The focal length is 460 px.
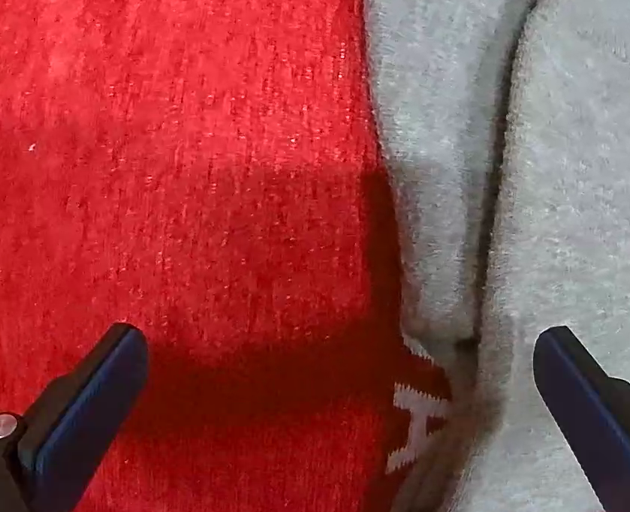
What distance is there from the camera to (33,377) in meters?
0.16

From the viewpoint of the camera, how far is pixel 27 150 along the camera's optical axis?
0.15m

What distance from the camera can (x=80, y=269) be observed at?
0.16 metres

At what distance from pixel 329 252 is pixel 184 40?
9.9 centimetres

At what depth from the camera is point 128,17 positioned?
15.7 cm

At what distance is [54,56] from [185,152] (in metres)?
0.07

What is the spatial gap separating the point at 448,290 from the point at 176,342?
9.6 centimetres

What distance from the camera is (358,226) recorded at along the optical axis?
0.16m

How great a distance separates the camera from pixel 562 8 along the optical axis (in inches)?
6.24

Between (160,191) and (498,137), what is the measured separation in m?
0.12

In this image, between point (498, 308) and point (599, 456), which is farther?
point (498, 308)

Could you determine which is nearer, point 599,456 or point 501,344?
point 599,456

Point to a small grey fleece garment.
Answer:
[620,191]

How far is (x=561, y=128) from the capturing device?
14.9 centimetres

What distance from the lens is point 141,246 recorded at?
6.20 inches

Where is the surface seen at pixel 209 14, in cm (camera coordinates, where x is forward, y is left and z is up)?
(16.0, 4.3, 9.4)

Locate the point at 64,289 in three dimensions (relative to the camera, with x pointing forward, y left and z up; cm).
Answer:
(15.5, 9.4, -1.5)
